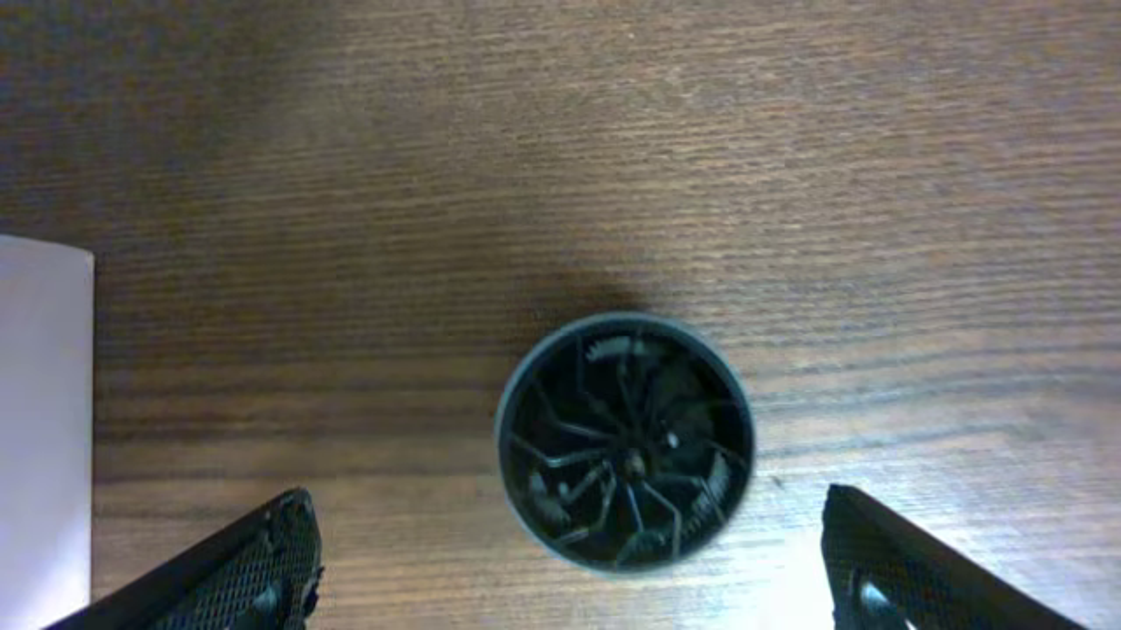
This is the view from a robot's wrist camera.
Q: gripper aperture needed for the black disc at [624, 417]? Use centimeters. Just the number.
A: 5.0
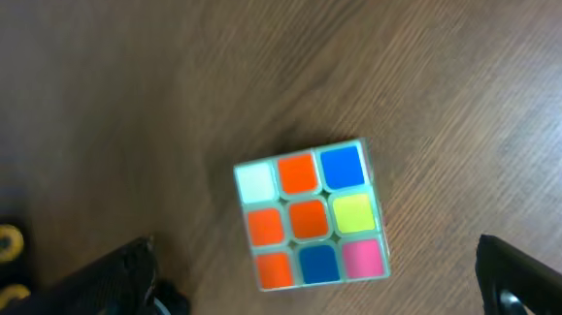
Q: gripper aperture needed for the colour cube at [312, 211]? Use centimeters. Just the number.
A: 5.6
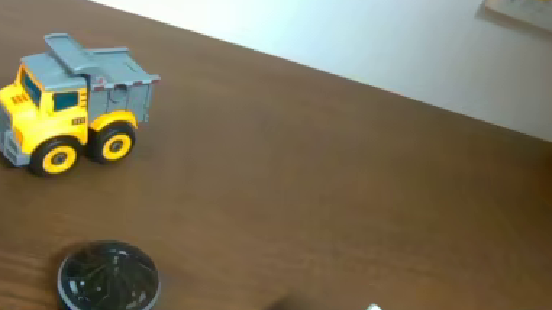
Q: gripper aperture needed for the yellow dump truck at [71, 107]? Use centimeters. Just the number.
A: 9.1
